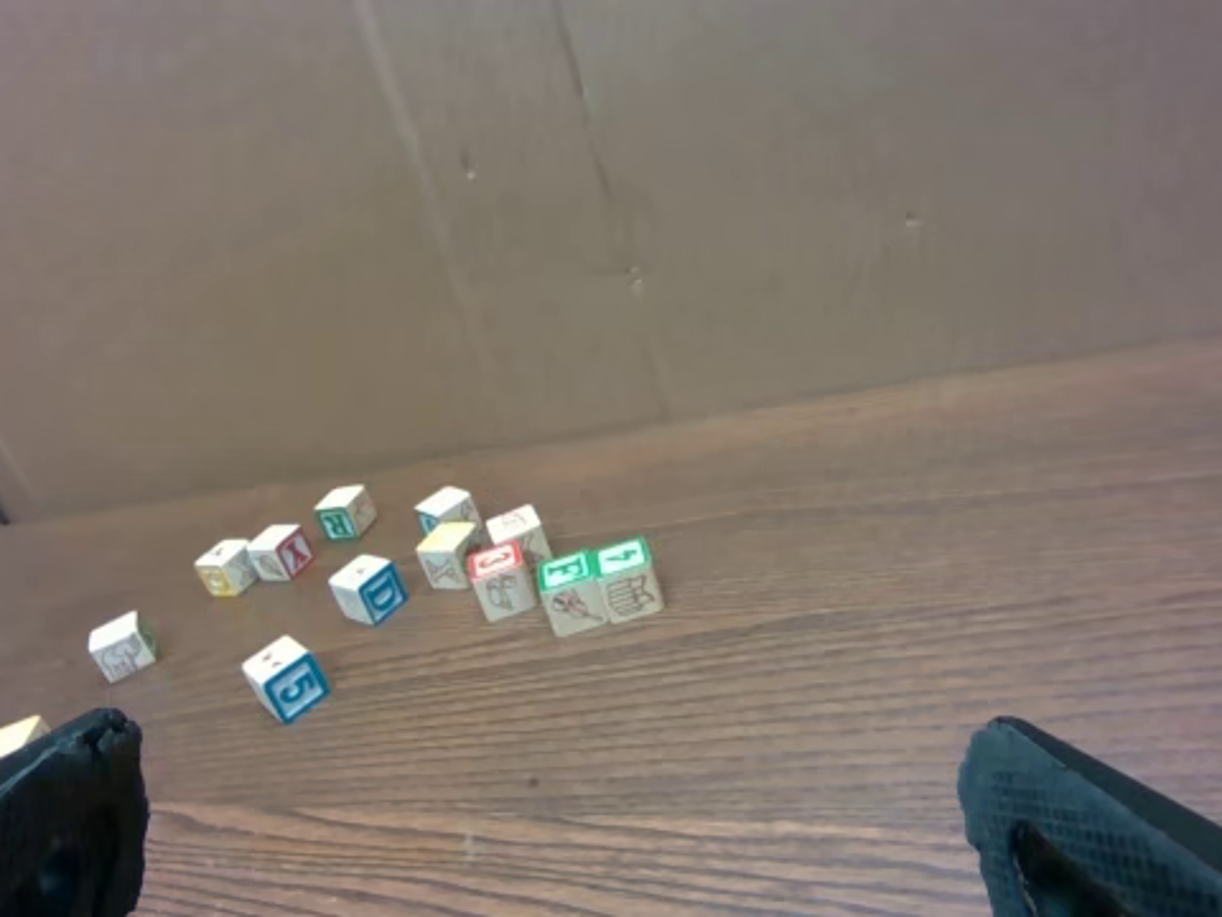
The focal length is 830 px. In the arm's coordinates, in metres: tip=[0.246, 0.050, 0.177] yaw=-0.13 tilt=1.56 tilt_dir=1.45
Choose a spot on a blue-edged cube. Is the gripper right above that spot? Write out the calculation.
Blue-edged cube: pixel (283, 673)
Spot straight below the gripper: below the image
Error right in the image ≈ -0.214 m
Error up in the image ≈ 0.276 m
Image right, in the arm's axes = (cos(yaw), sin(yaw)) = (cos(-0.13), sin(-0.13)) = (0.992, -0.130)
Image up, in the arm's axes = (-sin(yaw), cos(yaw)) = (0.130, 0.992)
Move = error right * image right + error up * image up = -0.214 * (0.992, -0.130) + 0.276 * (0.130, 0.992) = (-0.176, 0.302) m
Target = tip + move = (0.246, 0.050) + (-0.176, 0.302) = (0.070, 0.352) m
Length of the move = sqrt((-0.176)^2 + 0.302^2) = 0.350 m
Lined up (within 0.02 m)? 0.350 >= 0.02, so no
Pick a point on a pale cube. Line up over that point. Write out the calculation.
Pale cube: pixel (497, 569)
Spot straight below the gripper: below the image
Error right in the image ≈ -0.096 m
Error up in the image ≈ 0.322 m
Image right, in the arm's axes = (cos(yaw), sin(yaw)) = (cos(-0.13), sin(-0.13)) = (0.992, -0.130)
Image up, in the arm's axes = (-sin(yaw), cos(yaw)) = (0.130, 0.992)
Move = error right * image right + error up * image up = -0.096 * (0.992, -0.130) + 0.322 * (0.130, 0.992) = (-0.053, 0.332) m
Target = tip + move = (0.246, 0.050) + (-0.053, 0.332) = (0.193, 0.382) m
Length of the move = sqrt((-0.053)^2 + 0.332^2) = 0.336 m
Lined up before the move (within 0.02 m)? 0.336 >= 0.02, so no
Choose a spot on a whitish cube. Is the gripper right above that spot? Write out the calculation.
Whitish cube: pixel (571, 597)
Spot straight below the gripper: below the image
Error right in the image ≈ -0.054 m
Error up in the image ≈ 0.289 m
Image right, in the arm's axes = (cos(yaw), sin(yaw)) = (cos(-0.13), sin(-0.13)) = (0.992, -0.130)
Image up, in the arm's axes = (-sin(yaw), cos(yaw)) = (0.130, 0.992)
Move = error right * image right + error up * image up = -0.054 * (0.992, -0.130) + 0.289 * (0.130, 0.992) = (-0.016, 0.294) m
Target = tip + move = (0.246, 0.050) + (-0.016, 0.294) = (0.230, 0.344) m
Length of the move = sqrt((-0.016)^2 + 0.294^2) = 0.294 m
Lined up (within 0.02 m)? 0.294 >= 0.02, so no
